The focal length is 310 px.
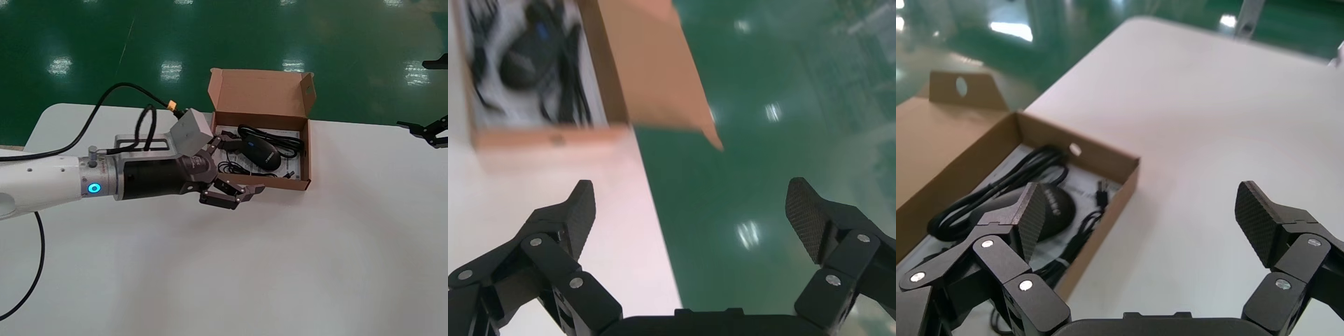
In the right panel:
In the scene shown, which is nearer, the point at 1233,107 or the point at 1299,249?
the point at 1299,249

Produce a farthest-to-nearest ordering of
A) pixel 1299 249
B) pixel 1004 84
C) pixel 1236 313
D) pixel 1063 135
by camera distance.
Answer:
pixel 1004 84
pixel 1063 135
pixel 1236 313
pixel 1299 249

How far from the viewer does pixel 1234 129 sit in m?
0.460

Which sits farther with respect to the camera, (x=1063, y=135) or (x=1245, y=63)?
(x=1245, y=63)

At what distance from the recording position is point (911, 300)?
0.081m

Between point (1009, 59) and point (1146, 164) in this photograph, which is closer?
point (1146, 164)

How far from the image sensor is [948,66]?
1.992m

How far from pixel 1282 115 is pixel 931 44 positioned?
8.120ft

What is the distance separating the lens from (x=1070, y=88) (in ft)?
1.707

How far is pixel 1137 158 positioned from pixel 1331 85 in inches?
17.08

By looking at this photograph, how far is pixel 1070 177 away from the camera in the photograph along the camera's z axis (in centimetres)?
38.5

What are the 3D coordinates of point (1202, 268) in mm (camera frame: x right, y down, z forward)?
(86, 104, 313)

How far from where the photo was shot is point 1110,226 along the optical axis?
0.335m

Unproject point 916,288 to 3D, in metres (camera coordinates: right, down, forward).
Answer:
(-0.058, 0.035, 0.085)

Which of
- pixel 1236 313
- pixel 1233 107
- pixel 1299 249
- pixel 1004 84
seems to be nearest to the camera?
pixel 1299 249

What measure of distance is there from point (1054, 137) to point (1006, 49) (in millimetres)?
2078

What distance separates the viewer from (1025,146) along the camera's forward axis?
41.9 cm

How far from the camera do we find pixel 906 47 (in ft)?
7.020

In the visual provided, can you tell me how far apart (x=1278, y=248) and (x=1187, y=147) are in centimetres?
31.9

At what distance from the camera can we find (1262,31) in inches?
97.63

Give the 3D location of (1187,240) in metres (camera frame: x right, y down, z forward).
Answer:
(0.075, 0.079, 0.335)

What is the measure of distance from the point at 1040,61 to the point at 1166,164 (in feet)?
6.223

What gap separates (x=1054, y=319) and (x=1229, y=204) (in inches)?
12.98
